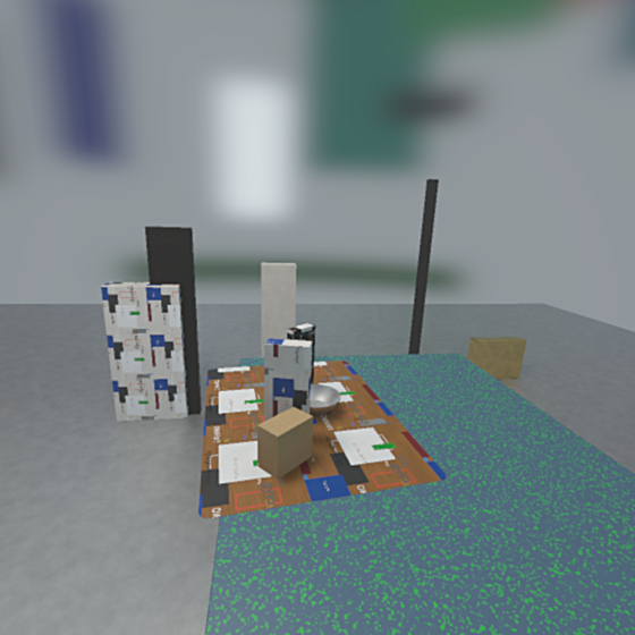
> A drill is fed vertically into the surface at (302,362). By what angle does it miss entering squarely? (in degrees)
90
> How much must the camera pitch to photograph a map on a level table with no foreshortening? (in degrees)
75
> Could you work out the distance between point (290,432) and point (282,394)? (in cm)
10
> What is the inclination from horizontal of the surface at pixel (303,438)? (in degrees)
90
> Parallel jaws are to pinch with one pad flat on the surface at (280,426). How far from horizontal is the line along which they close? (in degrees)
89
